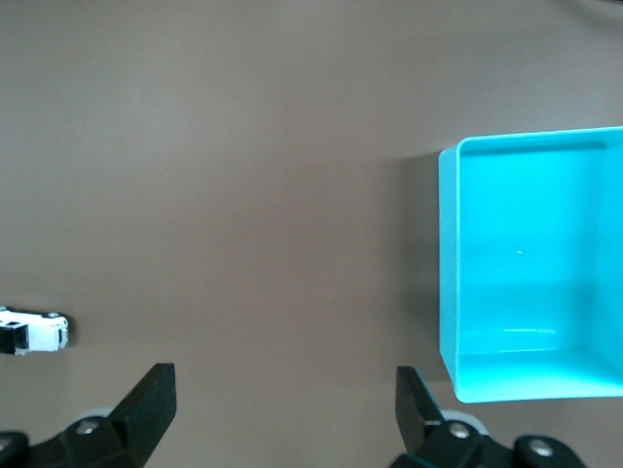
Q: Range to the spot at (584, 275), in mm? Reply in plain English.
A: 536 mm, roughly.
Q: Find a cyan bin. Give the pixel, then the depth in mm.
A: (531, 263), 535 mm
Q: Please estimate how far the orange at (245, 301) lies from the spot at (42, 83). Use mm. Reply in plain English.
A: No orange in view, so I can't say.
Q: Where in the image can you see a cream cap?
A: I don't see the cream cap anywhere in the frame.
